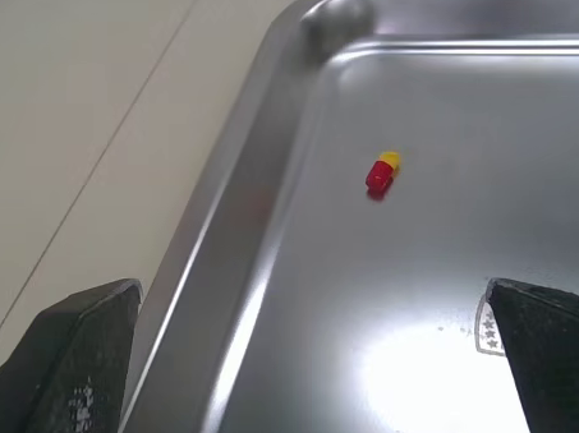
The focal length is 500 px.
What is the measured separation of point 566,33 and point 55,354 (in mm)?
233

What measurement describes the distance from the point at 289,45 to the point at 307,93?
0.077 feet

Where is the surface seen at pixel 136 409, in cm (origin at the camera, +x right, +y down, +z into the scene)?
(-4.3, 5.5, 13.9)

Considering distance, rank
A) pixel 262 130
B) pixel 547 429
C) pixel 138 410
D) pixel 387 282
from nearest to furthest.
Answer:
pixel 547 429
pixel 138 410
pixel 387 282
pixel 262 130

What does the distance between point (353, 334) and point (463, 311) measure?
0.116 ft

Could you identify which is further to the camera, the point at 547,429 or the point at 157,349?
the point at 157,349

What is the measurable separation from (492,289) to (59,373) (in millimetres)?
81

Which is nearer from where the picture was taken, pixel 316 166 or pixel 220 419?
pixel 220 419

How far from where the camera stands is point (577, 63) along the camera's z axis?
0.705 feet

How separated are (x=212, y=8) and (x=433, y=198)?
198mm

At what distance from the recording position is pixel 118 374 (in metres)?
0.085

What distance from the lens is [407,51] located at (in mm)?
242

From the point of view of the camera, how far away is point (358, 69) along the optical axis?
9.63 inches

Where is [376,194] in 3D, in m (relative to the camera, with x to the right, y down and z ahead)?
(0.035, -0.008, 0.201)

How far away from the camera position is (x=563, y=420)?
7.6 cm

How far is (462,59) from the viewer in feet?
0.762

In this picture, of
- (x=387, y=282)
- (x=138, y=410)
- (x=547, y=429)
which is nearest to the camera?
(x=547, y=429)

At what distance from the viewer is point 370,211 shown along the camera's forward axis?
196 millimetres

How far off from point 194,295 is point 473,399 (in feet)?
0.295

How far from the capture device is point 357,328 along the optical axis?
0.540ft

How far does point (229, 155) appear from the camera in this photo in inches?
7.72

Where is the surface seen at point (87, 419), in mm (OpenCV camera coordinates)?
(-28, 29, 69)
